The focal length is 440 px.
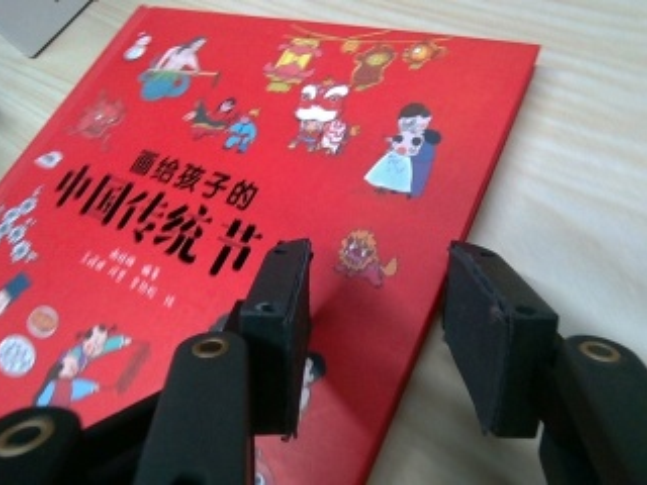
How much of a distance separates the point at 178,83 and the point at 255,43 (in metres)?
0.03

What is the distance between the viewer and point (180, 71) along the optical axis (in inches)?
6.87

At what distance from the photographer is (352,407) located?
8.9 centimetres

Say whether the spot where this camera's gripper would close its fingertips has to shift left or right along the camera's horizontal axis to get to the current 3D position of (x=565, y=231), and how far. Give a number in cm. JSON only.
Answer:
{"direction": "right", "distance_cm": 5.1}

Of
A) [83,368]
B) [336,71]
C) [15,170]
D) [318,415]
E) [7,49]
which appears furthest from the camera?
[7,49]

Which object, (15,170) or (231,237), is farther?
(15,170)

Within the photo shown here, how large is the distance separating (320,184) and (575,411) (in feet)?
0.26

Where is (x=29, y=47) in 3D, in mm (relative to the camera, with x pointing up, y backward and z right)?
(102, -232, -154)

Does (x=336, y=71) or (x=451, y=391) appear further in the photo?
(x=336, y=71)

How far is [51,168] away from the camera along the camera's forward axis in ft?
0.57

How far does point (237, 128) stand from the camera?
0.15 m

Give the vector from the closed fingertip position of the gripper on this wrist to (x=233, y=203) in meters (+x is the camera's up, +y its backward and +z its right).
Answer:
(0.018, -0.015, -0.037)

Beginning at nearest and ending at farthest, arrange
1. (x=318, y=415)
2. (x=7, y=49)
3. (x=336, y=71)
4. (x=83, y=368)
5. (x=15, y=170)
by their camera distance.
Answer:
(x=318, y=415) < (x=83, y=368) < (x=336, y=71) < (x=15, y=170) < (x=7, y=49)

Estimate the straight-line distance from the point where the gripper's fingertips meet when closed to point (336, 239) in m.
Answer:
0.01

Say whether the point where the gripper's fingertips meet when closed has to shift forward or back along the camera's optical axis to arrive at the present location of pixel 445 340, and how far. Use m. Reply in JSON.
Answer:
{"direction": "back", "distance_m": 0.021}

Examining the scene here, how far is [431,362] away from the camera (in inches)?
3.65

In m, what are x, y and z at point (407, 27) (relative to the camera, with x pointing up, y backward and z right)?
(0.079, -0.159, 0.031)

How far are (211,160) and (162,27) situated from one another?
9.0 cm

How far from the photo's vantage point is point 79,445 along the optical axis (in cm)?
5.5

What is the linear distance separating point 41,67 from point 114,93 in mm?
75

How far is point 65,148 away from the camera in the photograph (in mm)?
176

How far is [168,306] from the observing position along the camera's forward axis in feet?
0.37

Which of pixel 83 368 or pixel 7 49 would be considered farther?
pixel 7 49

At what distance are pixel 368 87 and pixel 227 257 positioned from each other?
6.5 cm

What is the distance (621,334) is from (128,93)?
18.6 cm

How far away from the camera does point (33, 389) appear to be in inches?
4.46

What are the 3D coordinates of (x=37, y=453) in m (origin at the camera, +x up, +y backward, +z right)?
(-0.024, -0.050, -0.032)
